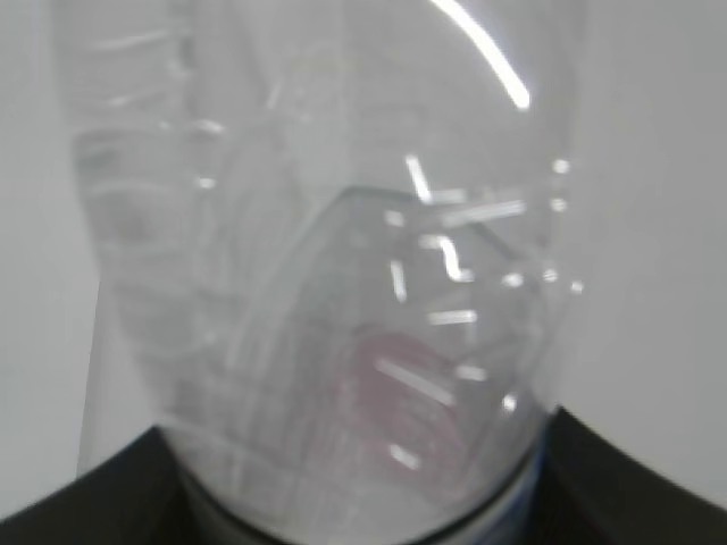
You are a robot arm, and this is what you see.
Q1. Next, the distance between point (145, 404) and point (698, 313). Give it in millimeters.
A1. 411 mm

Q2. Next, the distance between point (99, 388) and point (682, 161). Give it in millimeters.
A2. 469 mm

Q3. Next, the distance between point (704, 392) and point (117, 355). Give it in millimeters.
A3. 429 mm

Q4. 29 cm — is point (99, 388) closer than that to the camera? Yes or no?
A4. No

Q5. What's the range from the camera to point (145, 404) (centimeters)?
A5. 46.2 cm

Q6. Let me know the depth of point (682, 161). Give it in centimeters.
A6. 35.7 cm

